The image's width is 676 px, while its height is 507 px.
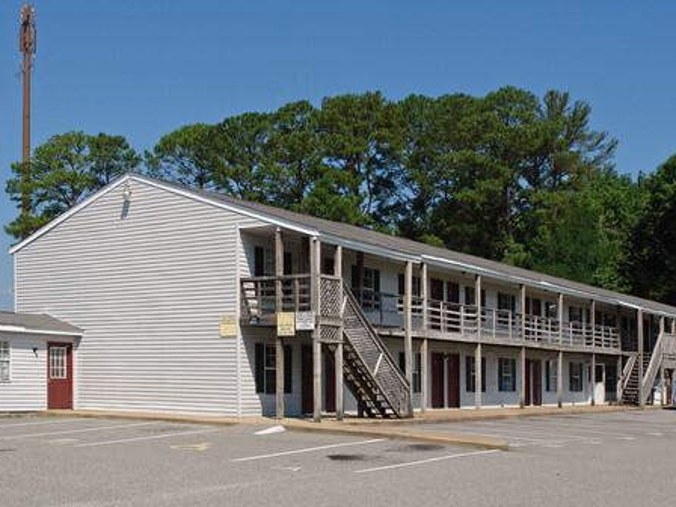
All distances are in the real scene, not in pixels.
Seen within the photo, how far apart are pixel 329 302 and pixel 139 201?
725cm

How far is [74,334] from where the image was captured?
27899 mm

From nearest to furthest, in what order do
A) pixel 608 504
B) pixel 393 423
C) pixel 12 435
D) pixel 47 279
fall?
pixel 608 504 → pixel 12 435 → pixel 393 423 → pixel 47 279

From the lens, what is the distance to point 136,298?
1074 inches

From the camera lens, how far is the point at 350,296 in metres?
25.0

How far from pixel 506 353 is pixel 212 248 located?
1685cm

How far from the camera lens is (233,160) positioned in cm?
5882

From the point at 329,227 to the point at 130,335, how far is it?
7.04 meters

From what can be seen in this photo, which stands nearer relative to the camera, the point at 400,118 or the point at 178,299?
the point at 178,299

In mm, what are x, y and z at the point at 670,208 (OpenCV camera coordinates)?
(24734, -3310, 69358)

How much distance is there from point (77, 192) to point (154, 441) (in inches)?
1351

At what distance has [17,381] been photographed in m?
26.3

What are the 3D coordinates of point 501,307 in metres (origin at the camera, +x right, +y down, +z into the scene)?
(6.82, 2.23, 38.77)

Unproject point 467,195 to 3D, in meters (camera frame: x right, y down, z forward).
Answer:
(8.83, -3.98, 63.63)

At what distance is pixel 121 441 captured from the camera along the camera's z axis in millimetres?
18781

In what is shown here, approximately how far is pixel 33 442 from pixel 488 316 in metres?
21.8

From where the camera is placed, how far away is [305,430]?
21356mm

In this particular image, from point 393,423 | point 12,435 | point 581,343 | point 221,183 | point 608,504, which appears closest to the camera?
point 608,504

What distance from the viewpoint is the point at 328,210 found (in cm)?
5488

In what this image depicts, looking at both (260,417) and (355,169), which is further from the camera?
(355,169)

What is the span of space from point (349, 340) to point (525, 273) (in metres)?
19.2

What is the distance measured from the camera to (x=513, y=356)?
39.0 metres

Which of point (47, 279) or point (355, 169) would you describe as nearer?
point (47, 279)
